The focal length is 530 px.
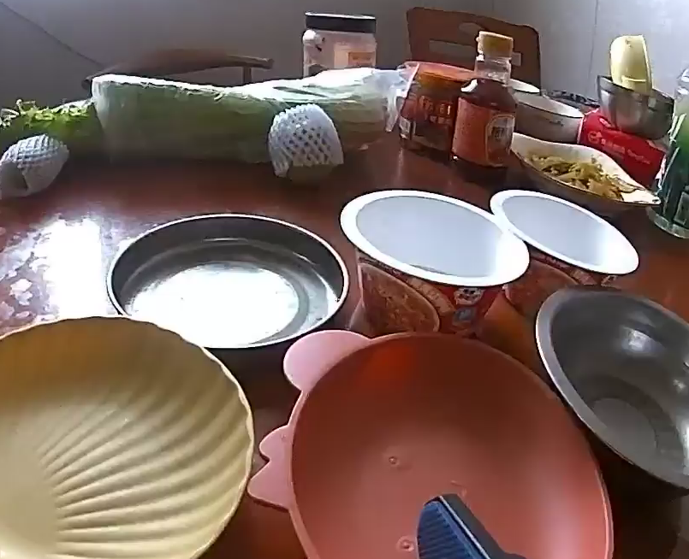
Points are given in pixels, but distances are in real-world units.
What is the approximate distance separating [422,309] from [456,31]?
1.292 meters

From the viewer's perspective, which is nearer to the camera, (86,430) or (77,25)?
(86,430)

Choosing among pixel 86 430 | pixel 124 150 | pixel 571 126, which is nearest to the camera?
pixel 86 430

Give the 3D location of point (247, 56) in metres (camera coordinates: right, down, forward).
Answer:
(-0.229, -0.609, 1.323)

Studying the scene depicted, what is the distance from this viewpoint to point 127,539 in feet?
0.537

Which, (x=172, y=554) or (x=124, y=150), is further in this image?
(x=124, y=150)

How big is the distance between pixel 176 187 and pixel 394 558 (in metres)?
0.360

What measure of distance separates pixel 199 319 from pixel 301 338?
0.077 meters

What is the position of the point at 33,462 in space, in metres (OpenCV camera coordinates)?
(-0.129, 0.077, 0.184)

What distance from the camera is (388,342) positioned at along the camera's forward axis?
24.6cm

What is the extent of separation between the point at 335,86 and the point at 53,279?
329 mm

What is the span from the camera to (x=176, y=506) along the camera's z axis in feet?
0.586

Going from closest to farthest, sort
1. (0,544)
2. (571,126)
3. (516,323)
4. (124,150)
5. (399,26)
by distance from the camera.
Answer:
(0,544)
(516,323)
(124,150)
(571,126)
(399,26)

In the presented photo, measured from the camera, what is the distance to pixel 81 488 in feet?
0.585

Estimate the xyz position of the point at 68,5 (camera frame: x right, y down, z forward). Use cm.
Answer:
(-67.4, -77.0, 113.3)

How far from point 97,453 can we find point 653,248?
0.517 meters

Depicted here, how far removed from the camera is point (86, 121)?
0.443m

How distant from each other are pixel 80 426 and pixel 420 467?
15.3cm

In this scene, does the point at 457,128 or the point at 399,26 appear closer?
the point at 457,128

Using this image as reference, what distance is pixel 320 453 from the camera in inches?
7.88

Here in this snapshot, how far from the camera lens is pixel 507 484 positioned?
215 millimetres

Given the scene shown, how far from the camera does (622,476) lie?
7.93 inches

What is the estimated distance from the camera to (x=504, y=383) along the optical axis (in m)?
0.243
